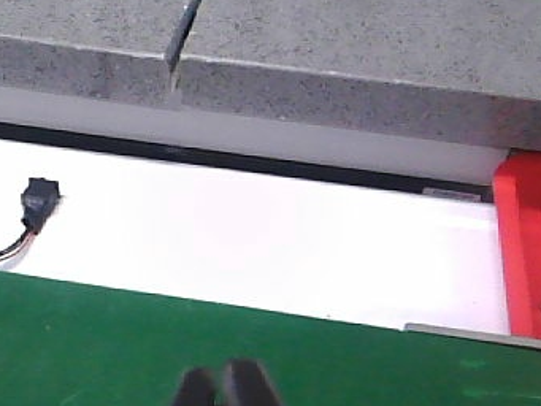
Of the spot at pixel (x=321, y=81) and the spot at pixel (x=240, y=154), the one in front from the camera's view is the spot at pixel (x=321, y=81).
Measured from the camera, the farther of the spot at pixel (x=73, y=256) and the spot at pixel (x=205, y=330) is the spot at pixel (x=73, y=256).
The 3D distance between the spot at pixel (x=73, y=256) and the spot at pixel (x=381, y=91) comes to 21.7 centimeters.
